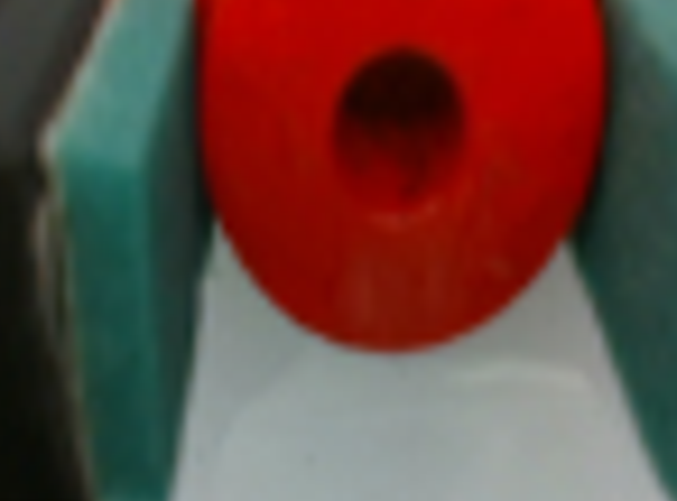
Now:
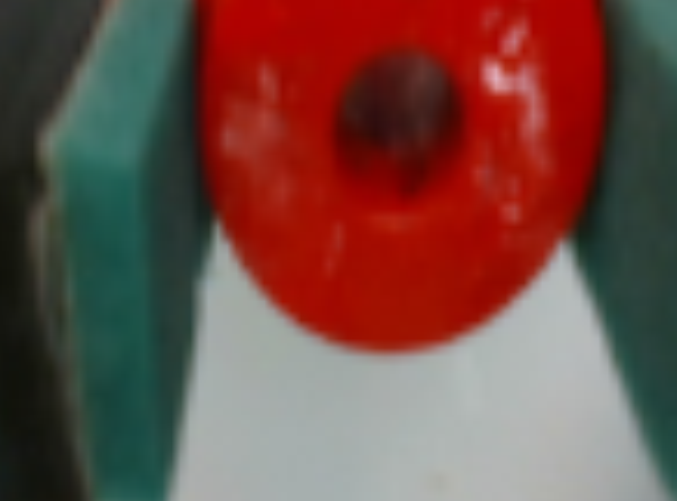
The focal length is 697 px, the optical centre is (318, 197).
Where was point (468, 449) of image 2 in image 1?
out of view
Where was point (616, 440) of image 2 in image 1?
out of view
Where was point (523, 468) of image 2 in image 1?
out of view
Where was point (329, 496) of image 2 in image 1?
out of view
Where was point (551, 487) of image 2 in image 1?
out of view
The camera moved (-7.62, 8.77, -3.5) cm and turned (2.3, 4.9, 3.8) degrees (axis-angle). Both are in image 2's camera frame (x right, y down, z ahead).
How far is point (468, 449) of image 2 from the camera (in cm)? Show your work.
Match in image 1: out of view, so can't triangulate
Estimated depth ≈ 36.8 cm
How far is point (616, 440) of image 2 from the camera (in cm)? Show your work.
Match in image 1: out of view, so can't triangulate
Estimated depth ≈ 37.7 cm
